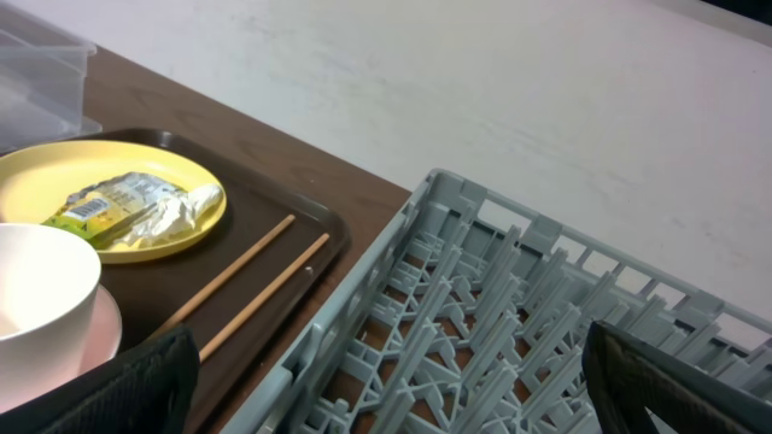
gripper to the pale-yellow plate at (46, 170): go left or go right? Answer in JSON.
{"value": "left"}
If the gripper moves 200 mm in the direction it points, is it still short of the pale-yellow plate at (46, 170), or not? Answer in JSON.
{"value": true}
